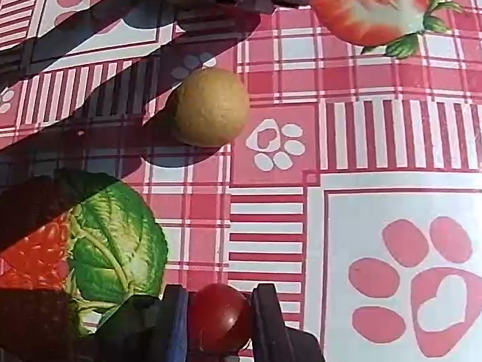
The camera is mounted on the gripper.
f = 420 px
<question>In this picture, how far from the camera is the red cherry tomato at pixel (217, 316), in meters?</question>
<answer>That's 0.110 meters.</answer>
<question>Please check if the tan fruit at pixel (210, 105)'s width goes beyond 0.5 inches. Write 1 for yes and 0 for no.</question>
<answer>1</answer>
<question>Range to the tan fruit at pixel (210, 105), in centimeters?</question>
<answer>12.4 centimeters.</answer>
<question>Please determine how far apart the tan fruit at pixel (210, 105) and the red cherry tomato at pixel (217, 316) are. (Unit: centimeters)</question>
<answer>Somewhere around 6.1 centimeters.</answer>
